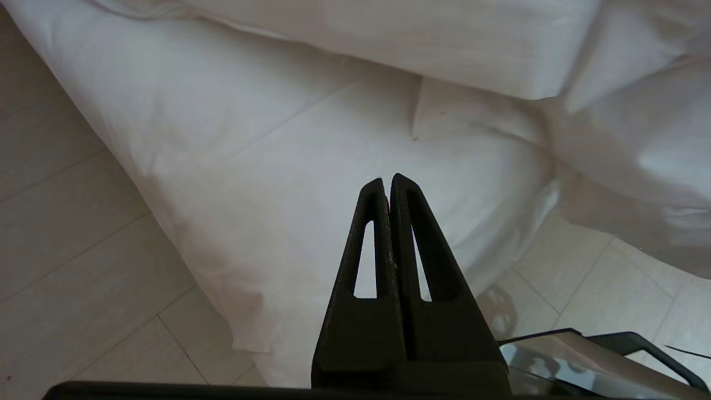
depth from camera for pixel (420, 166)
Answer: 29.2 cm
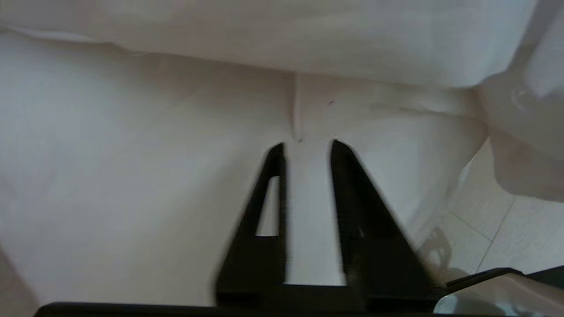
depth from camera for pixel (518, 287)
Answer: 43.6 cm
